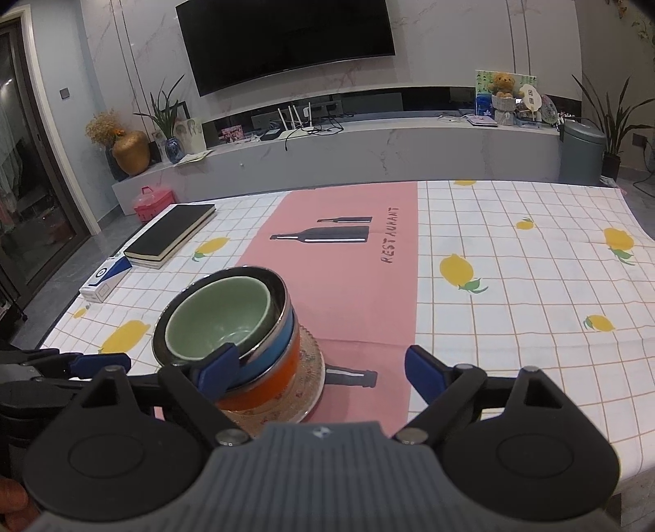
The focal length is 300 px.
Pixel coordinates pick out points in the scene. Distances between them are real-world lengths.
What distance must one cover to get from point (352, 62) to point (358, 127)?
40.6 cm

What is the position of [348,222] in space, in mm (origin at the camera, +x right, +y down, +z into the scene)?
(45, -96, 545)

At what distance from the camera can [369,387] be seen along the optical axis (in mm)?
293

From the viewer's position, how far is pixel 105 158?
6.606 ft

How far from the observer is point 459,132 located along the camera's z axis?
1.33 meters

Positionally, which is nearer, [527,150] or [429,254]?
[429,254]

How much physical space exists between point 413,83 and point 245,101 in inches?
40.58

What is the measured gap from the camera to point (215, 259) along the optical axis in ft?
1.76

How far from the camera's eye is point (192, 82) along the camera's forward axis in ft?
5.31

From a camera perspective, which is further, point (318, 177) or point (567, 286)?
point (318, 177)

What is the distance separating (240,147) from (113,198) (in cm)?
145.8

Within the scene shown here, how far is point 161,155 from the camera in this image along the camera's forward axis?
6.705 ft

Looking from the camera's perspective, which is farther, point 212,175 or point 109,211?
point 109,211

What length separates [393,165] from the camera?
5.029 feet

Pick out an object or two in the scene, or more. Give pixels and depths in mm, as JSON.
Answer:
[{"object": "green bowl", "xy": [219, 315], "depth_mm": 271}]

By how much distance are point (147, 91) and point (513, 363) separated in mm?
2513

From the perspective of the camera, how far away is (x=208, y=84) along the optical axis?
154.9 centimetres

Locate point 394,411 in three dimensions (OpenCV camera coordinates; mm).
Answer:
(68, 128, 266)
